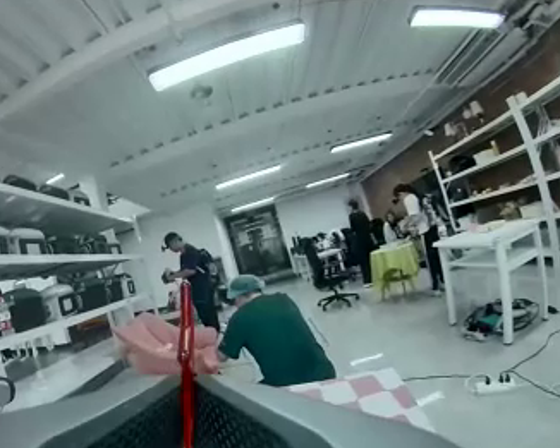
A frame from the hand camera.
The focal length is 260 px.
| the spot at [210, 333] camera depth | 2.05 m |
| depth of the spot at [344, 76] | 3.30 m |
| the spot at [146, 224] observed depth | 5.04 m |
